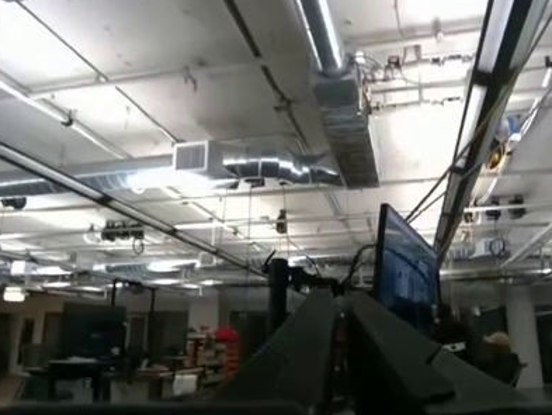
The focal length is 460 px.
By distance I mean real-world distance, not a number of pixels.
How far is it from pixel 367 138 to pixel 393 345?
2.886 metres

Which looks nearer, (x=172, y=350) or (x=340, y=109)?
(x=340, y=109)

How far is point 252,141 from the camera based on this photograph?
3608 mm

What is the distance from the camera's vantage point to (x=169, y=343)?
14.322 feet

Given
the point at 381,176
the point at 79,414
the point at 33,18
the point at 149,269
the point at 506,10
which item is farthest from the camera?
the point at 149,269

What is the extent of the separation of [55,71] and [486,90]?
97.98 inches

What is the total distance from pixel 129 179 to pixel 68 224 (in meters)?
1.697

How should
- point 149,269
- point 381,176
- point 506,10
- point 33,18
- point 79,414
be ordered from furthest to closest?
point 149,269 → point 381,176 → point 33,18 → point 506,10 → point 79,414

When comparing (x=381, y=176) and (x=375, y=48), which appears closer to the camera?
(x=375, y=48)

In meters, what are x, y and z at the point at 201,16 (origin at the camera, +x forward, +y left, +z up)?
(2.469, 0.390, 1.007)

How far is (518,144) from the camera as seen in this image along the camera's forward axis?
132.79 inches

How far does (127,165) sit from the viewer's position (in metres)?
3.505

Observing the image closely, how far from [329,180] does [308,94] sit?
738 mm

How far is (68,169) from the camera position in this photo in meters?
3.600

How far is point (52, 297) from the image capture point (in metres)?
4.800

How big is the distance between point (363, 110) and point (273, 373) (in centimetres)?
269.2

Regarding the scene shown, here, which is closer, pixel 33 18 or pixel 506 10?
pixel 506 10

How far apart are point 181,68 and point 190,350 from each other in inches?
102.72

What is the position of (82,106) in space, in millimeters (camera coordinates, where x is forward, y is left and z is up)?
(3221, 1329, 692)

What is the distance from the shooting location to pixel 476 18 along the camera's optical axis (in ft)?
7.686

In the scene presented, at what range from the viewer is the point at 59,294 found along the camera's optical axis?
15.779 feet

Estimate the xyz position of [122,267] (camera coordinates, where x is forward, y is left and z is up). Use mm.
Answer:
(4878, 1618, -645)

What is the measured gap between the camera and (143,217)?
177.44 inches
